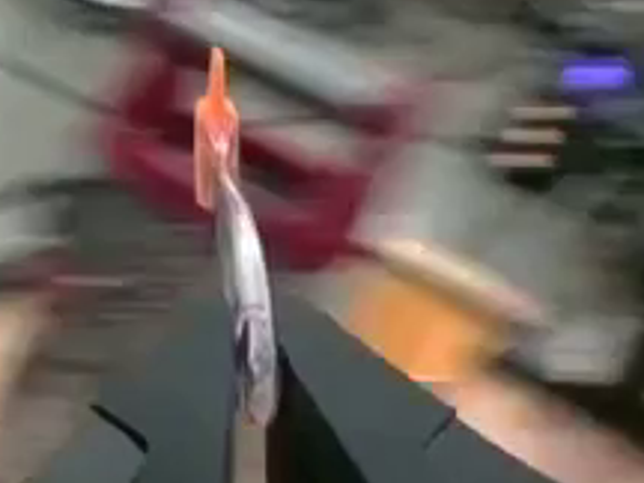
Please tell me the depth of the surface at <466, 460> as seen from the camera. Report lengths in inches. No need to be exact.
3 in

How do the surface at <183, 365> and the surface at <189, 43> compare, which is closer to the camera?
the surface at <183, 365>

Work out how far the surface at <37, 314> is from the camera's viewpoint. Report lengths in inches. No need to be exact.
15 in

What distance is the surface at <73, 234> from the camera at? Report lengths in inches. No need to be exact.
14 in

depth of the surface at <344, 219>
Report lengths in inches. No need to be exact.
14 in

